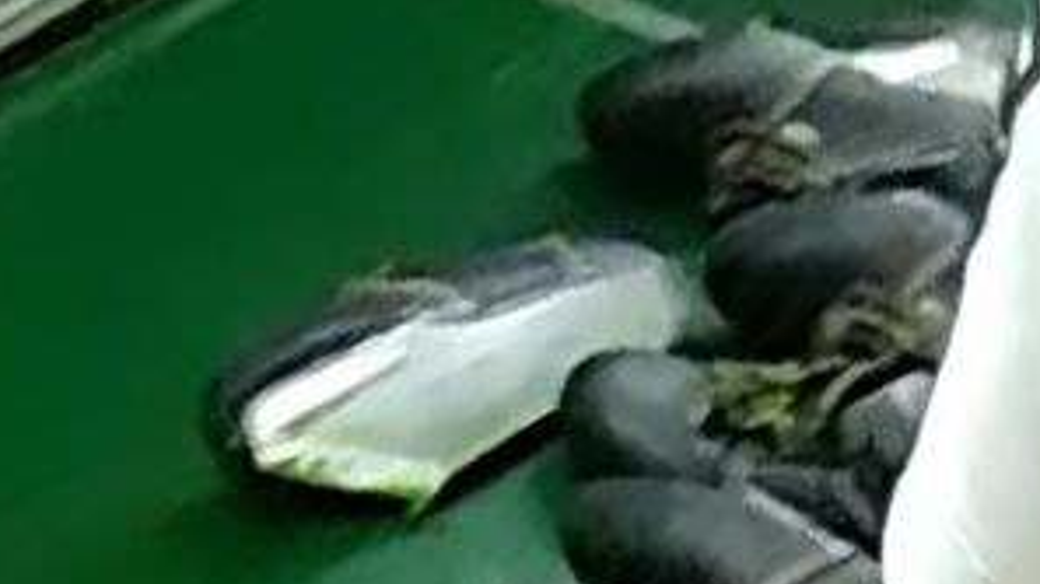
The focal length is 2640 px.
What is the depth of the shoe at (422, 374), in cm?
128.7
